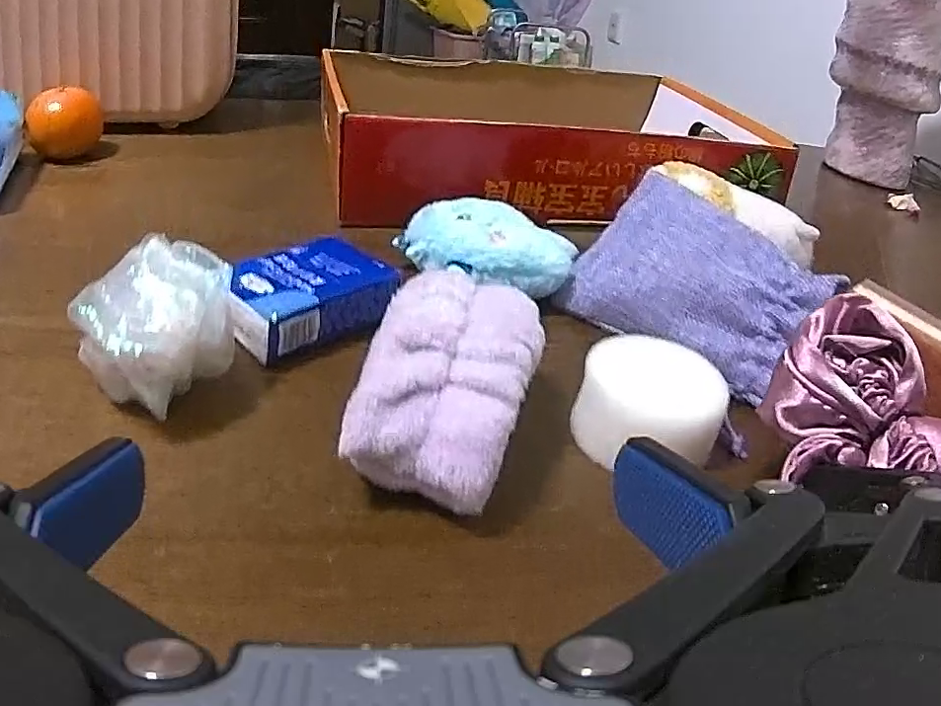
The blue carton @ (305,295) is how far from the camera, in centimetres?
32.0 centimetres.

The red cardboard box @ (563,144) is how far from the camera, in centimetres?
44.6 centimetres.

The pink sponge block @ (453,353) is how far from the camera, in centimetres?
25.3 centimetres.

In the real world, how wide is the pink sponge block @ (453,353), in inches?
2.1 inches.

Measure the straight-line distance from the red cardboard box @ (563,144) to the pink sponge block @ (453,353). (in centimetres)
23.7 centimetres.

